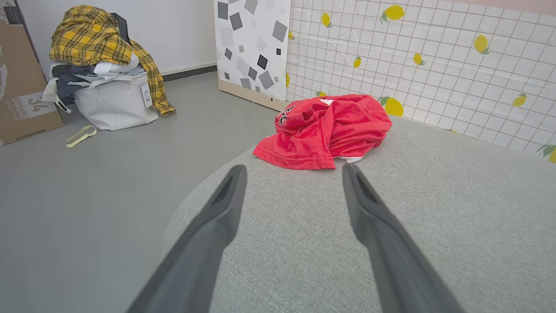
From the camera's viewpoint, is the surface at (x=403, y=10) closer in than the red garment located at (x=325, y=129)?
no
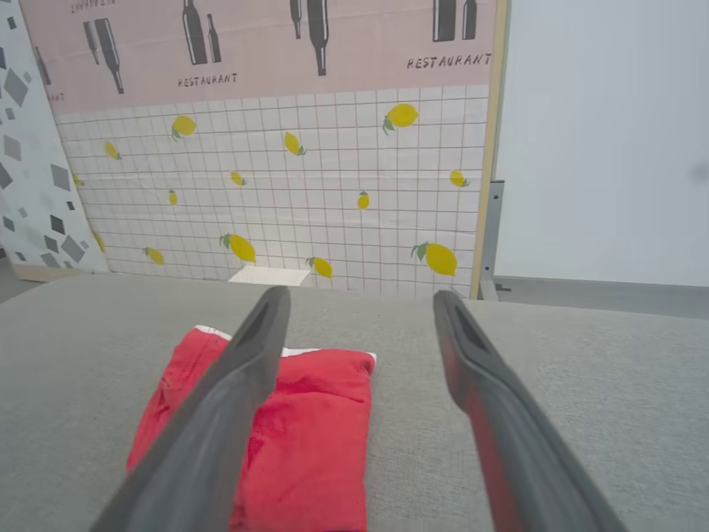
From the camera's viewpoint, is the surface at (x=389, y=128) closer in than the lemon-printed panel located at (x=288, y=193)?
yes
